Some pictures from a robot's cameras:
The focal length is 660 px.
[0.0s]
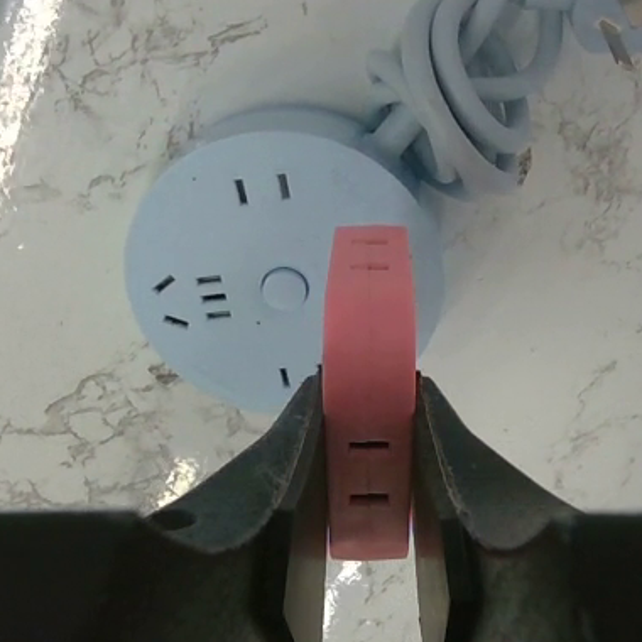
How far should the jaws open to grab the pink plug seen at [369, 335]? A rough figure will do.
17 millimeters
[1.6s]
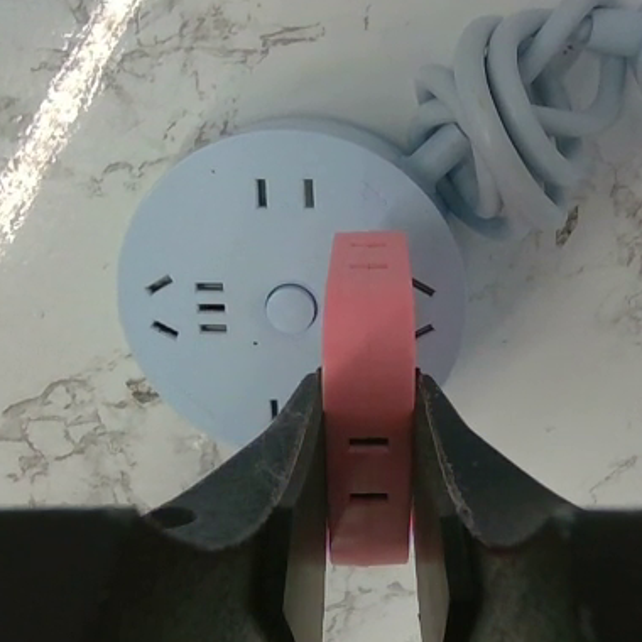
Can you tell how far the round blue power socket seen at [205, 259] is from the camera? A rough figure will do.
183 millimeters
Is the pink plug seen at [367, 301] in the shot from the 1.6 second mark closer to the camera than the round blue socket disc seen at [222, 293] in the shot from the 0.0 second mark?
yes
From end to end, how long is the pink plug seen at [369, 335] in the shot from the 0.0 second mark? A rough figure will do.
71 millimeters
